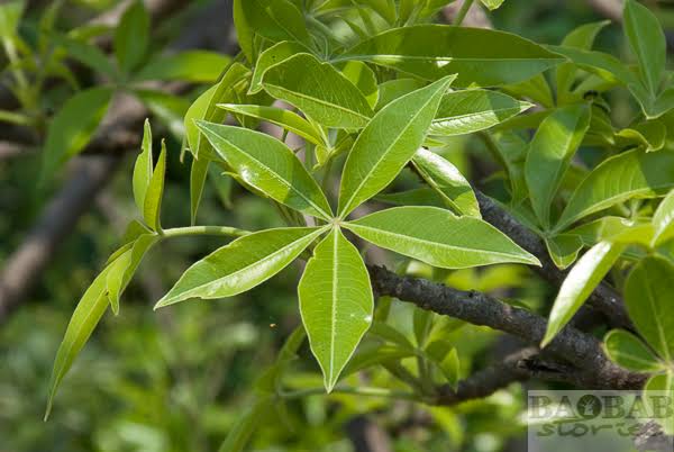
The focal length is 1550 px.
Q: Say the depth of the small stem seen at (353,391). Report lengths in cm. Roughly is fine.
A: 99cm
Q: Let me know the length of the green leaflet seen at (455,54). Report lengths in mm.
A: 114mm
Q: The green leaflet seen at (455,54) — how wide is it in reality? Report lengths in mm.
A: 29mm
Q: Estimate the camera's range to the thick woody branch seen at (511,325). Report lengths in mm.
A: 813mm
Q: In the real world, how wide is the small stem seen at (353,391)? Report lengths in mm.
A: 4mm
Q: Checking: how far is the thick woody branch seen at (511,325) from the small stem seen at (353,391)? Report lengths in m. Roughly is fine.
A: 0.20m
